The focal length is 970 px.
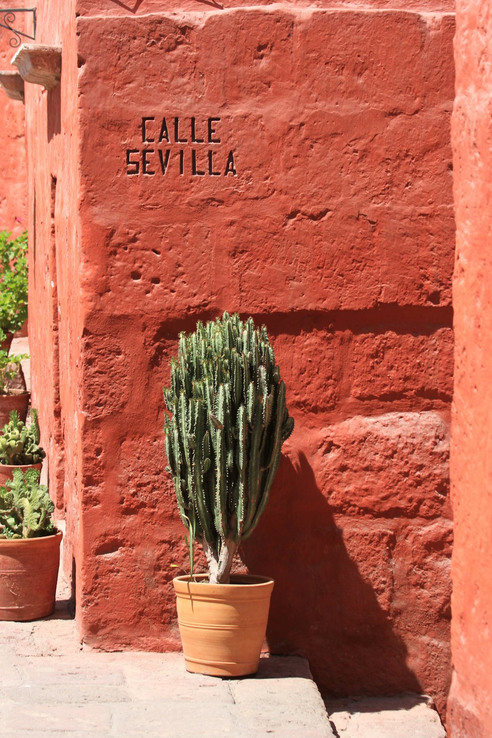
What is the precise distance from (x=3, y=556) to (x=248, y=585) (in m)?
1.29

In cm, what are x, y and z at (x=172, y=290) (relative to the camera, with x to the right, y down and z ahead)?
(-32, -34, 420)

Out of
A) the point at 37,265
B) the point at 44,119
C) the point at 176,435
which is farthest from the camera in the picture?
the point at 37,265

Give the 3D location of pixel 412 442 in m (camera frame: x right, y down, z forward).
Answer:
(0.74, 0.33, 4.32)

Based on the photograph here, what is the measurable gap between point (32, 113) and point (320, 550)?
5.22 metres

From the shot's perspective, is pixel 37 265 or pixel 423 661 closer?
pixel 423 661

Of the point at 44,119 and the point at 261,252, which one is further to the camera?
the point at 44,119

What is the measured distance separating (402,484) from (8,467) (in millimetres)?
2940

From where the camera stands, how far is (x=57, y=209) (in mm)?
5651

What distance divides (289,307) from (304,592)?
1.28m

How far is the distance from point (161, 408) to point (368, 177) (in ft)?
4.49

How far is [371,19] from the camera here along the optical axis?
423 cm

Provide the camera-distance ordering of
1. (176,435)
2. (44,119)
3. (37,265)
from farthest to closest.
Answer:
(37,265)
(44,119)
(176,435)

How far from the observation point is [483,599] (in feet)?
12.3

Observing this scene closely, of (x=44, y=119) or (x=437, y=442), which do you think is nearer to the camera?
(x=437, y=442)

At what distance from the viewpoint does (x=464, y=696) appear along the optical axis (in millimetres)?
3995

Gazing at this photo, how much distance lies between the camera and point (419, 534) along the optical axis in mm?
4336

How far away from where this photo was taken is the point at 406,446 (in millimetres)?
4315

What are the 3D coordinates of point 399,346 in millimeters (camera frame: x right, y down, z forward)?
(686, -102, 4325)

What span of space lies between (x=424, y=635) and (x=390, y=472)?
2.48ft

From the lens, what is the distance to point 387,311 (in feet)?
14.2

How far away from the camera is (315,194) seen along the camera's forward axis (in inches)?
168

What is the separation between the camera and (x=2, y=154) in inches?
518
